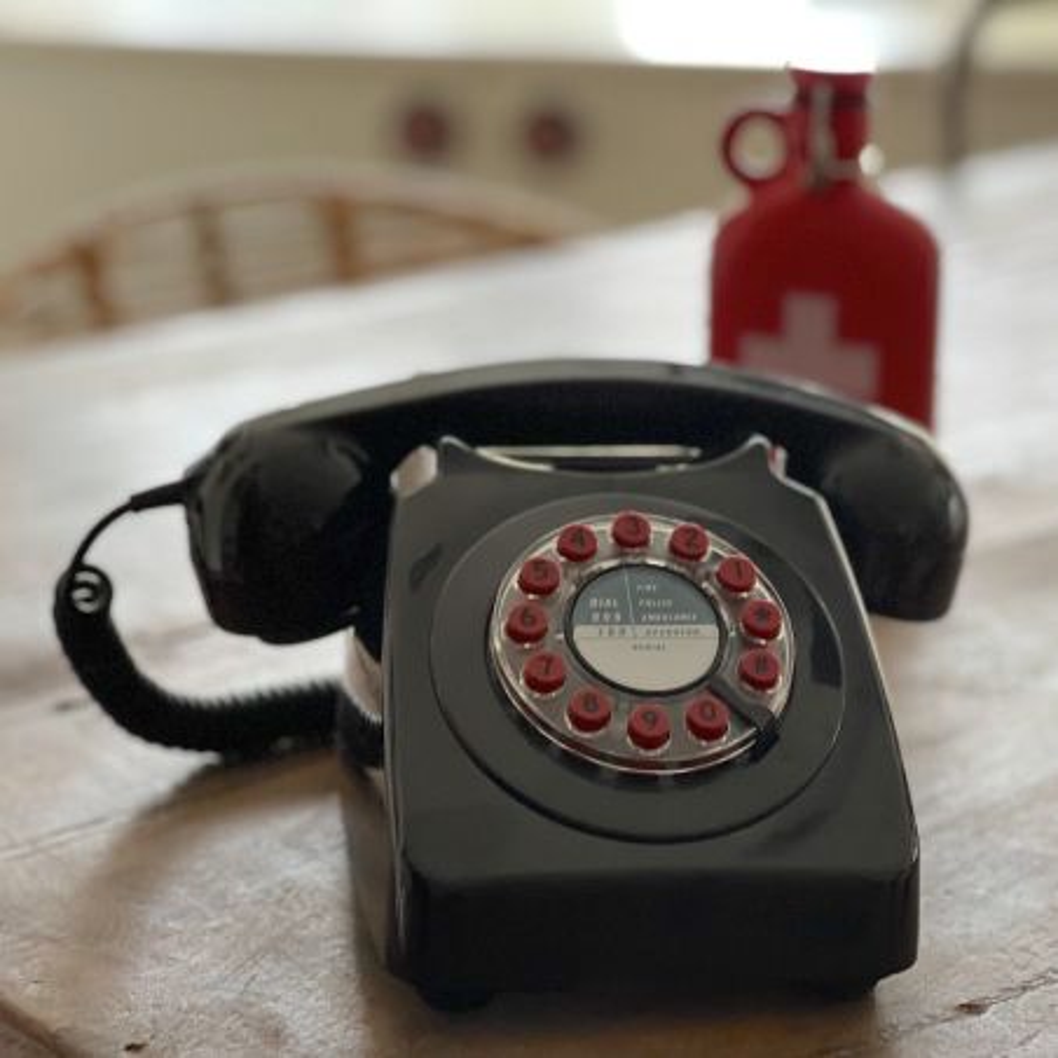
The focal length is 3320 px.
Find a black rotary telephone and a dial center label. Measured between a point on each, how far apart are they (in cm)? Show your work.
Black rotary telephone: at (584, 663), depth ~ 90.1 cm
Dial center label: at (644, 628), depth ~ 91.0 cm
Gap in the image plane ~ 1.9 cm
Depth gap = 91.0 - 90.1 = 0.9 cm
Straight-line distance = sqrt(gap in the image plane**2 + depth gap**2) = sqrt(1.9**2 + 0.9**2) = 2.1 cm
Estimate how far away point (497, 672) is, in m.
0.903
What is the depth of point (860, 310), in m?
1.172
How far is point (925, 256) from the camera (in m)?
1.168
